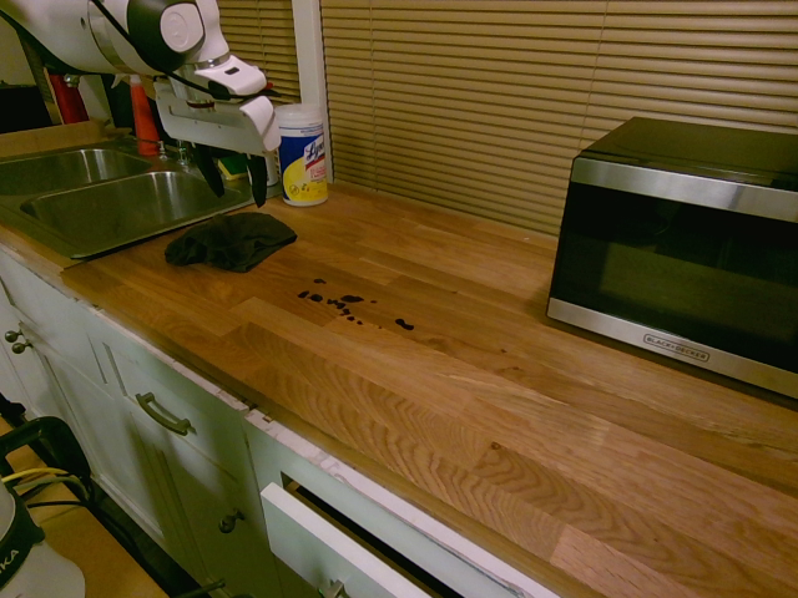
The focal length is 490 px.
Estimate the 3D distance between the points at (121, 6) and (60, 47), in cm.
10.2
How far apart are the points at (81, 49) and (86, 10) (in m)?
0.043
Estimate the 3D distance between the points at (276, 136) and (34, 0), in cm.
28.0
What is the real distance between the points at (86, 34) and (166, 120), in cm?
21.1
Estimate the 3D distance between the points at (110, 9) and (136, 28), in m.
0.030
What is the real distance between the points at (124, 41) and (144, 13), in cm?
3.7
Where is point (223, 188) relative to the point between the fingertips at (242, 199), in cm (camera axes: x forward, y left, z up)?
1.2, 3.4, 2.1
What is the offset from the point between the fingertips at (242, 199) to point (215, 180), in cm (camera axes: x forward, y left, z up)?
-0.9, 4.1, 3.0
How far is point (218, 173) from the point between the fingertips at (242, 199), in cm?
5.4
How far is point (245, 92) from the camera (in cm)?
62.4
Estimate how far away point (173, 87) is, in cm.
64.5
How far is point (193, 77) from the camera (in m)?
0.621
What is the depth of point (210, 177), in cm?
77.6
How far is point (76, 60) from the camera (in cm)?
55.1
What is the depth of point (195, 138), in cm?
72.5
